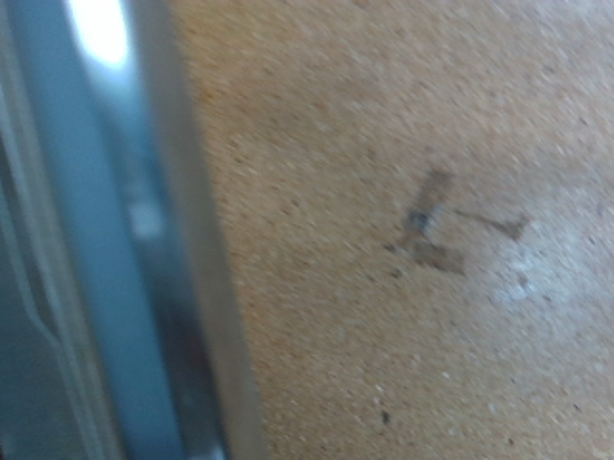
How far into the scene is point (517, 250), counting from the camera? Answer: 25.1 centimeters
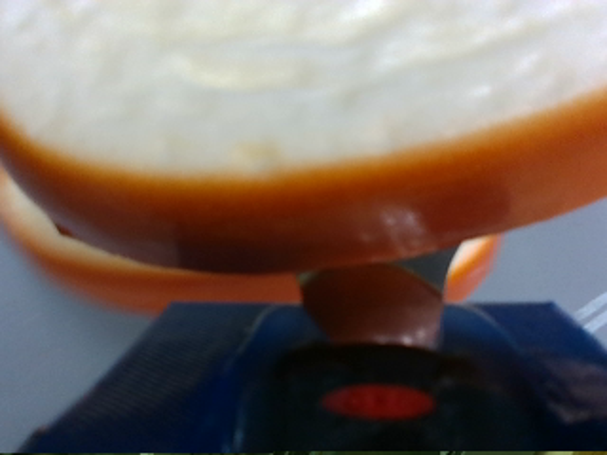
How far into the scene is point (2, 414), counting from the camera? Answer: 15.7 centimeters
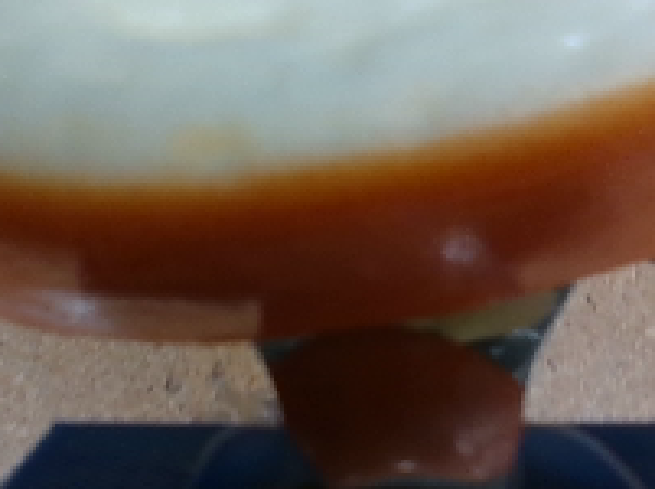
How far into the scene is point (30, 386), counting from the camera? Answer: 27.5 centimeters
